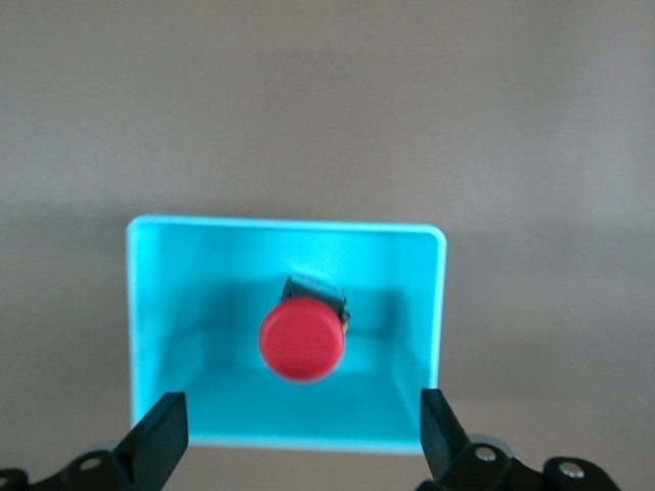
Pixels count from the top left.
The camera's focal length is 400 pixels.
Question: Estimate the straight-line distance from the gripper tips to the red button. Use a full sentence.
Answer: From the fingertips, the distance to the red button comes to 1.1 inches.

